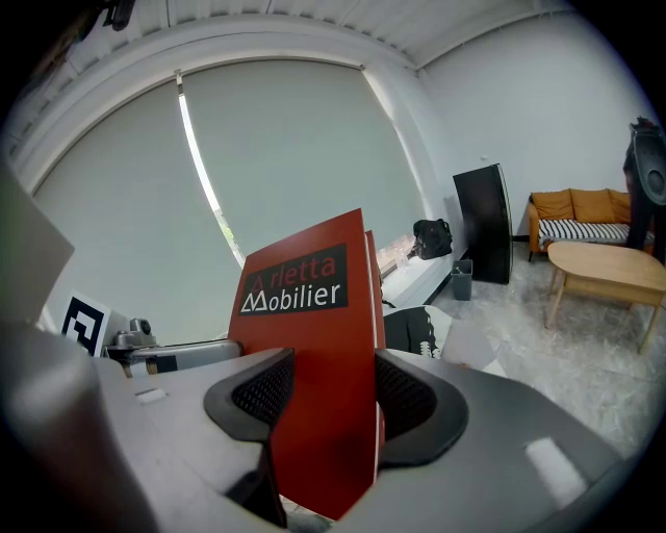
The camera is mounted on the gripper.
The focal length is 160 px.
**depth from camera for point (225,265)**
about 759 millimetres

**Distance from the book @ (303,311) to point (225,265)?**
about 856 millimetres

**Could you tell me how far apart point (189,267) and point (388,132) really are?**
about 1923 millimetres

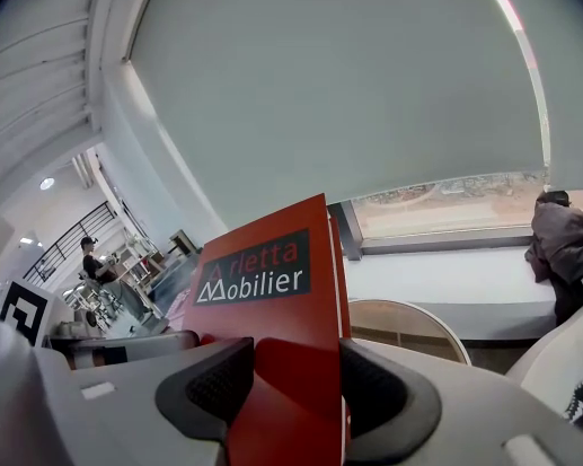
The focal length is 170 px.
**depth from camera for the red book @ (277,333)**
about 105 millimetres

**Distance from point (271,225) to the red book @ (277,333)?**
about 89 millimetres

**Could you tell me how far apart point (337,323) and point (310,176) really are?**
about 680 millimetres

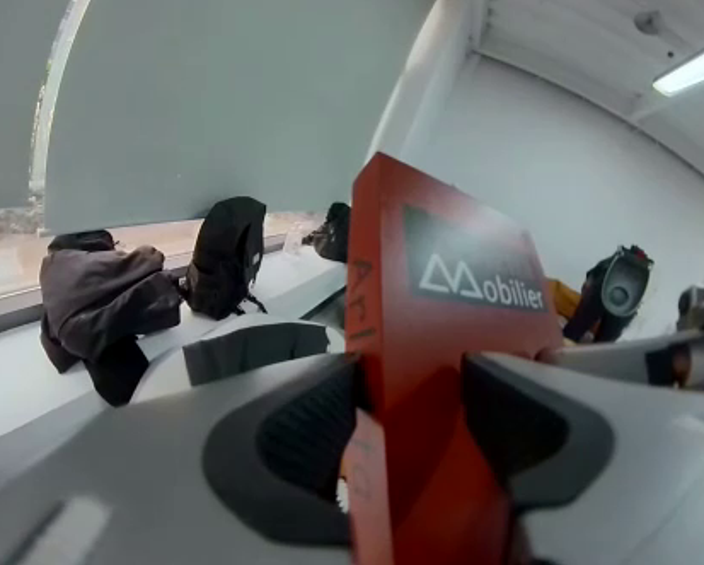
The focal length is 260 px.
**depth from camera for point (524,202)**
about 2235 millimetres

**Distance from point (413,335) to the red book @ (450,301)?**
about 28 millimetres

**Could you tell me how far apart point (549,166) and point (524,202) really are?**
about 505 millimetres

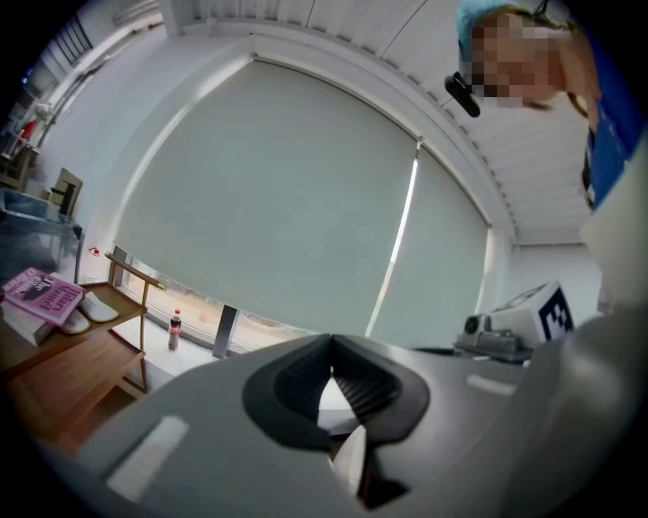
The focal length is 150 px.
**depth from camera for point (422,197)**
about 1104 millimetres

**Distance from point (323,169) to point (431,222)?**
about 977 millimetres

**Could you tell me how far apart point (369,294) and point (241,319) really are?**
about 823 millimetres

